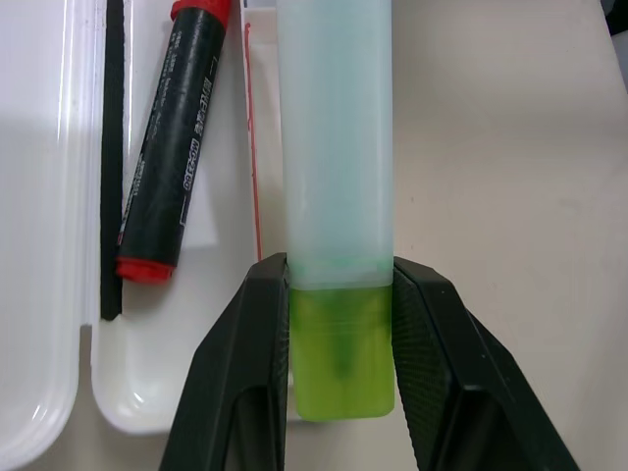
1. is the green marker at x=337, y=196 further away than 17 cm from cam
nope
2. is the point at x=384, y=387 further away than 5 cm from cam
yep
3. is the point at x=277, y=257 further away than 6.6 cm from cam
yep
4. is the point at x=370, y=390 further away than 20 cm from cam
nope
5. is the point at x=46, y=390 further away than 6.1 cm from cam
yep
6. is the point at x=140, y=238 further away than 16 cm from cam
nope
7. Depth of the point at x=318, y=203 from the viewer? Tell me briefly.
Close to 8.7 cm.
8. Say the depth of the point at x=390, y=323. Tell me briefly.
Around 9.2 cm.
